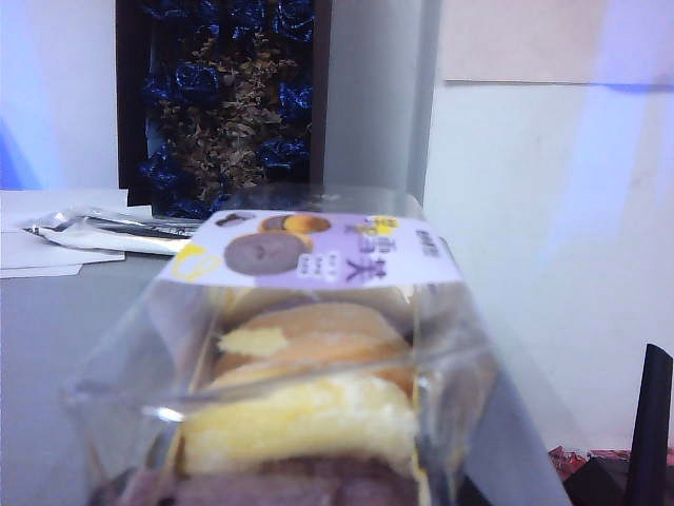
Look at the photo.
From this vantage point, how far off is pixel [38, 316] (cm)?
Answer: 21.1 cm
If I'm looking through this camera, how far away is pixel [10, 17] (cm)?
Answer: 63.3 cm
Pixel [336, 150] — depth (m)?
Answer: 0.656 m
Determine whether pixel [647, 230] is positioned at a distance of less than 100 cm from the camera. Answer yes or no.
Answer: yes
